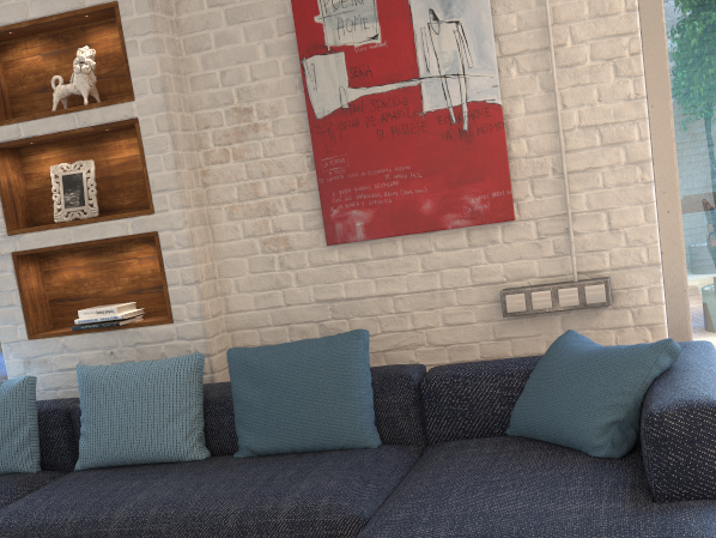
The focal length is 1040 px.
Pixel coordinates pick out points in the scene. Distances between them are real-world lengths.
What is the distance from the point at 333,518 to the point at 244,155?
177cm

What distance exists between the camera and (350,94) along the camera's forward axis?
4068mm

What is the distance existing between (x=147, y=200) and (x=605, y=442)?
223cm

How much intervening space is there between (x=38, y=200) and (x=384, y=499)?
2.22 m

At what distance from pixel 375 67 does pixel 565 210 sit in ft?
2.92

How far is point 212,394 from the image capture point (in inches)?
155

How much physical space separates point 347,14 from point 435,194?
74cm

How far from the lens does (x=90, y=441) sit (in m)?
3.85

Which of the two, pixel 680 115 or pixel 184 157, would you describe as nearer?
pixel 680 115

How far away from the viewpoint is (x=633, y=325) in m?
3.89

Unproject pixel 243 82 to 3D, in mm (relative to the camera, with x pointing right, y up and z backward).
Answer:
(-450, 726, -4215)

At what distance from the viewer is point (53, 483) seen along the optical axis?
147 inches

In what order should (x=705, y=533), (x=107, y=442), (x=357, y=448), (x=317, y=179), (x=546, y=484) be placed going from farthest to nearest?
(x=317, y=179) > (x=107, y=442) > (x=357, y=448) > (x=546, y=484) > (x=705, y=533)

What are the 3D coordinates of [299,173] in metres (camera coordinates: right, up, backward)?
(-0.23, 0.37, -4.19)

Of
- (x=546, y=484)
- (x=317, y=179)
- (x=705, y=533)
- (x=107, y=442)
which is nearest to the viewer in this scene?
(x=705, y=533)

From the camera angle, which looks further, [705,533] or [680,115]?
[680,115]

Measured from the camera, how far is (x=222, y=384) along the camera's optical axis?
13.1 ft

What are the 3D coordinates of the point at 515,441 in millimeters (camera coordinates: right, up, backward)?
(516, -564, -3380)

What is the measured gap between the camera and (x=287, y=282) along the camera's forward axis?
13.9ft

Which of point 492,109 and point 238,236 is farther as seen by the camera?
point 238,236

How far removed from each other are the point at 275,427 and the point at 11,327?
57.3 inches

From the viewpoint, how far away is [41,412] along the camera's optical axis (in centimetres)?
411

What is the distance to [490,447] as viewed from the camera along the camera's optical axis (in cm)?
335
